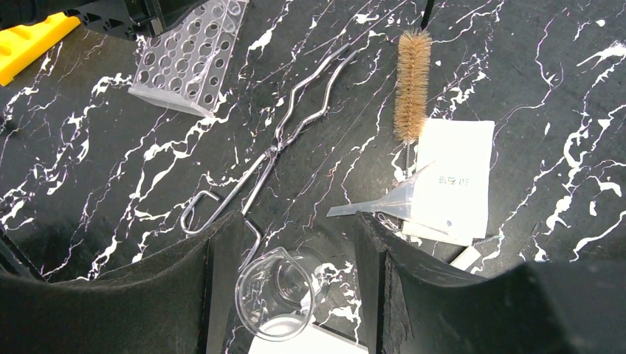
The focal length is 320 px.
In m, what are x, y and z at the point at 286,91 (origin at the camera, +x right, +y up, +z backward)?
(-0.026, 0.085, -0.307)

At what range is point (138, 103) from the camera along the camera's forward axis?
0.34 meters

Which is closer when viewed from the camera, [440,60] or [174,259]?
[174,259]

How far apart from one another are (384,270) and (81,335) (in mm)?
65

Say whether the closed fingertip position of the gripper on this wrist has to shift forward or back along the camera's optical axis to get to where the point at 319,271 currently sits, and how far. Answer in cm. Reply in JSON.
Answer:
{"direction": "forward", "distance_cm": 13.3}

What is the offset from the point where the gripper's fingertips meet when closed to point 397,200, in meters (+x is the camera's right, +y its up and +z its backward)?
(0.074, 0.001, -0.105)

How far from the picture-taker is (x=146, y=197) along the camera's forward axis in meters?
0.33

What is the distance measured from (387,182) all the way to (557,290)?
0.25 meters

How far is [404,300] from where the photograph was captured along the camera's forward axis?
0.07 meters

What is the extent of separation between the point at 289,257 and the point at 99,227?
214 millimetres

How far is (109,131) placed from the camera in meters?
0.35

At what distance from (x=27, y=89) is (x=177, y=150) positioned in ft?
0.74

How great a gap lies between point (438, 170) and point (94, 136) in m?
0.36

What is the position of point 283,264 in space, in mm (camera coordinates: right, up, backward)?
(-27, -76, -289)

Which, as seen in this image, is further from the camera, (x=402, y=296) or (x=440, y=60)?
(x=440, y=60)

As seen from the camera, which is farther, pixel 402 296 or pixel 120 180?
pixel 120 180

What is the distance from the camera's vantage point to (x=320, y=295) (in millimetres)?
280

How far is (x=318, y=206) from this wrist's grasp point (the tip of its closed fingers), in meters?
0.14

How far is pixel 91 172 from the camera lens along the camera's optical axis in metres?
0.35

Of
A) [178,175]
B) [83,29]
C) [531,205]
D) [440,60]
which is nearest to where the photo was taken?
[531,205]

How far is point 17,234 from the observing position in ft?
1.18

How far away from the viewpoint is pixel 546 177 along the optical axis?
251 millimetres

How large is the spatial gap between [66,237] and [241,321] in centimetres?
22.0

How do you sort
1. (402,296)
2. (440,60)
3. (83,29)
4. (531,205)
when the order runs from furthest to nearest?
(83,29), (440,60), (531,205), (402,296)

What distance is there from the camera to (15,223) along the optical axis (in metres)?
0.36

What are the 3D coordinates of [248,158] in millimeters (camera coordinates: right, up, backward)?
(-63, 21, -309)

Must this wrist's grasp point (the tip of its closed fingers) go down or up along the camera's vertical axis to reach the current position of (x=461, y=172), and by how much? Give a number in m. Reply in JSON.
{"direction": "up", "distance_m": 0.024}
